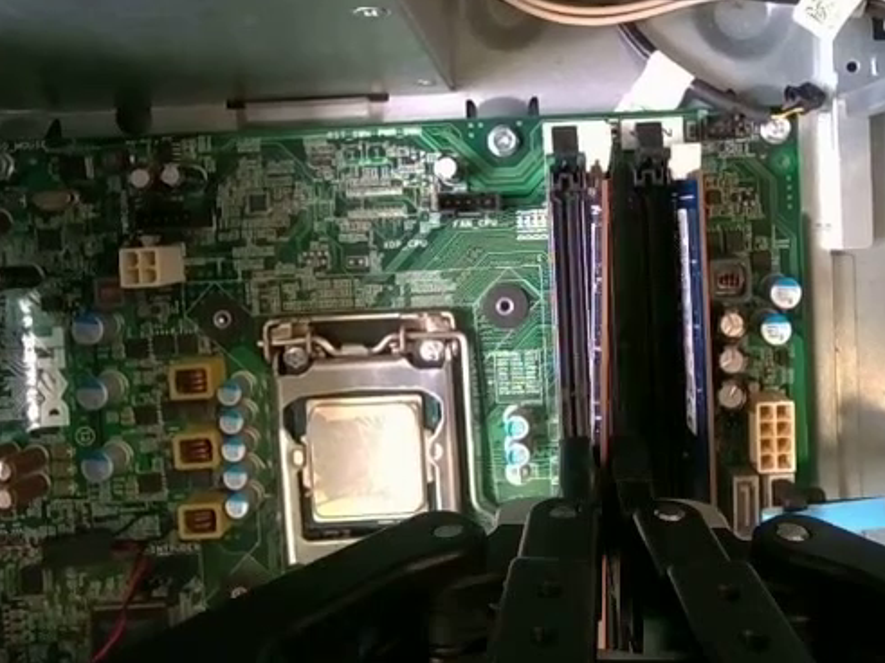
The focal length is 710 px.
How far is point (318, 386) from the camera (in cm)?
18.4
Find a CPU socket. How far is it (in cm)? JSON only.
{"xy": [374, 386], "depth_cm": 18.5}
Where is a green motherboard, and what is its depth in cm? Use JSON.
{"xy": [258, 346], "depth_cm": 18.7}
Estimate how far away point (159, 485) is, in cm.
18.8
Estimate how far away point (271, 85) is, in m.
0.174
